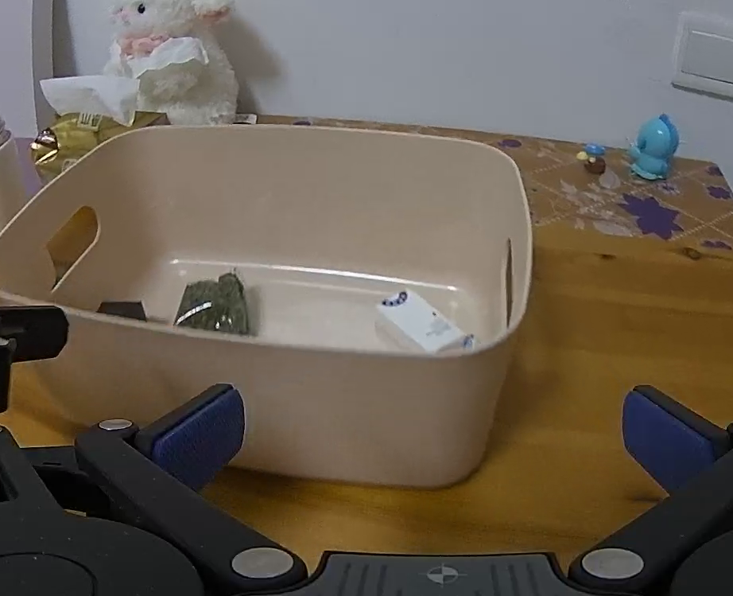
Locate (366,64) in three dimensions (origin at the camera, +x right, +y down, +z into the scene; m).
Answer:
(-0.004, -0.265, 0.640)

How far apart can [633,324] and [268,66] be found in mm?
509

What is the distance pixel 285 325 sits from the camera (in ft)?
1.338

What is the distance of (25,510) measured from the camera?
0.065 m

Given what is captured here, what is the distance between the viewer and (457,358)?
0.732ft

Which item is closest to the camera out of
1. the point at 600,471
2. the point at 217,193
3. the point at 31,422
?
the point at 600,471

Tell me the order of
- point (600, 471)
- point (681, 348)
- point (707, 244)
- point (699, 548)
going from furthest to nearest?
point (707, 244), point (681, 348), point (600, 471), point (699, 548)

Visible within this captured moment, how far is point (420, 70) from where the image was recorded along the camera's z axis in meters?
0.631

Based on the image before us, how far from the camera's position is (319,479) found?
30.3 cm

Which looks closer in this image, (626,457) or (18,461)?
(18,461)

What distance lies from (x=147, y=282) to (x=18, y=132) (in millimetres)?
436

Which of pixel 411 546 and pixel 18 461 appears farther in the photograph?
pixel 411 546

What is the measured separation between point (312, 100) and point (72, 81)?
288 millimetres

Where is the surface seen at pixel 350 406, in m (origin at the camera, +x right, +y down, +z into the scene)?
(-0.007, 0.046, 0.250)

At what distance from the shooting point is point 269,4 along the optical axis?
618 mm

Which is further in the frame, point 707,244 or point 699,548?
point 707,244

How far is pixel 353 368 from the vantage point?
0.758 feet

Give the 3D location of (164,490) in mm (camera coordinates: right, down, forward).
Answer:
(-28, 27, 76)

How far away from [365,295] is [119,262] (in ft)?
0.616

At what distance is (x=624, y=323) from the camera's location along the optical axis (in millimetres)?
400

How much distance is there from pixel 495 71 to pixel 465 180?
0.299 m

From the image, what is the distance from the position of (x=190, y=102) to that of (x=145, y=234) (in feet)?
0.725

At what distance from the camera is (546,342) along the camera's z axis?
391 millimetres
